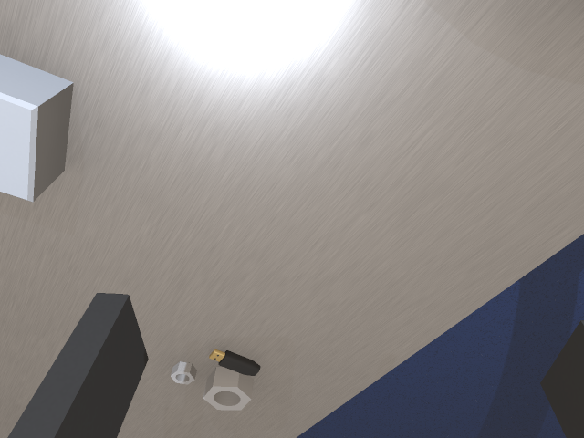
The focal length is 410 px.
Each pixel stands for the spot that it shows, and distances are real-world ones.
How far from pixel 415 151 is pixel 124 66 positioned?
11.5 centimetres

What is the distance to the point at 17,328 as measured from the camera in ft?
0.771

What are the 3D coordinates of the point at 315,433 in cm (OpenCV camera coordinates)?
(8.8, 81.2, 153.7)

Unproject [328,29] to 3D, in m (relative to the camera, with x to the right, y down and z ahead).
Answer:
(0.012, -0.064, 0.138)

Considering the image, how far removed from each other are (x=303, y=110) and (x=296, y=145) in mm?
15

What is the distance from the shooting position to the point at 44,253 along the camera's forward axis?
201mm

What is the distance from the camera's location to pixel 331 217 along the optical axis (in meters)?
0.184

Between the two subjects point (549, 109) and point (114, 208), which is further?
point (114, 208)

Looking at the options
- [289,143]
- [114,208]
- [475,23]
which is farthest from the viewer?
[114,208]

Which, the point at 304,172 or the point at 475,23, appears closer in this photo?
the point at 475,23

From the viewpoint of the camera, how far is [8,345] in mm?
245

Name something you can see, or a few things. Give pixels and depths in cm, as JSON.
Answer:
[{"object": "plug", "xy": [235, 362], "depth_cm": 24.0}, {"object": "nut", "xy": [228, 383], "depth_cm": 24.2}]

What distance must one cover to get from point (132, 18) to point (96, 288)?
0.139 m

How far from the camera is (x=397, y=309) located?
21.8 cm

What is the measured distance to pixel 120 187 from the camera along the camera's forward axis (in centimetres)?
17.7

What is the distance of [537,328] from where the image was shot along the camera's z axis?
3.798 ft

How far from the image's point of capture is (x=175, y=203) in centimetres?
18.2

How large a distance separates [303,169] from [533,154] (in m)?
0.092
